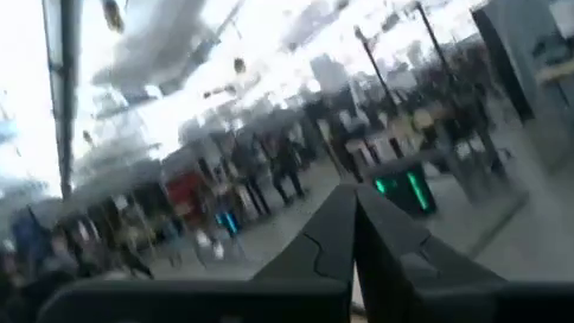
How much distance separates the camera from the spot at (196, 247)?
4.42 metres from the camera.
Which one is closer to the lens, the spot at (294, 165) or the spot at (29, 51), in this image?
It looks like the spot at (29, 51) is nearer.
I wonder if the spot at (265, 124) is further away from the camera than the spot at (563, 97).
Yes.
